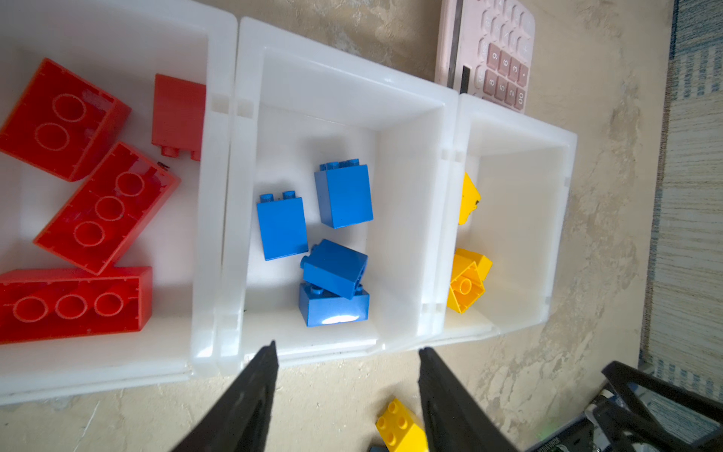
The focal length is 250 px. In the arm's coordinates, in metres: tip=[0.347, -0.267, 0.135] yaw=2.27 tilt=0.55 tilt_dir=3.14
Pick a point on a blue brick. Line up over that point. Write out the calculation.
Blue brick: at (335, 266)
Where the gripper would land: (290, 279)
Gap right in the picture ≈ 0.024 m
Gap up in the picture ≈ 0.015 m
Picture right, in the arm's axes = (cos(yaw), sin(yaw)) = (cos(2.27), sin(2.27)) = (-0.644, 0.765)
Picture up, in the arm's axes = (-sin(yaw), cos(yaw)) = (-0.765, -0.644)
Move = gap right × picture right + gap up × picture up = 0.024 × (-0.644, 0.765) + 0.015 × (-0.765, -0.644) = (-0.027, 0.009) m
Goal = tip + move = (0.347, -0.267) + (-0.027, 0.009) = (0.320, -0.258) m
Distance to move = √((-0.027)² + 0.009²) = 0.028 m
Lined up before the move (within 0.02 m)? 0.028 ≥ 0.02, so no
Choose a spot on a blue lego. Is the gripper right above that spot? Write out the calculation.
Blue lego: at (282, 223)
Where the gripper would land: (290, 279)
Gap right in the picture ≈ -0.009 m
Gap up in the picture ≈ 0.043 m
Picture right, in the arm's axes = (cos(yaw), sin(yaw)) = (cos(2.27), sin(2.27)) = (-0.644, 0.765)
Picture up, in the arm's axes = (-sin(yaw), cos(yaw)) = (-0.765, -0.644)
Move = gap right × picture right + gap up × picture up = -0.009 × (-0.644, 0.765) + 0.043 × (-0.765, -0.644) = (-0.027, -0.035) m
Goal = tip + move = (0.347, -0.267) + (-0.027, -0.035) = (0.320, -0.302) m
Distance to move = √((-0.027)² + (-0.035)²) = 0.044 m
Lined up (within 0.02 m)? 0.044 ≥ 0.02, so no
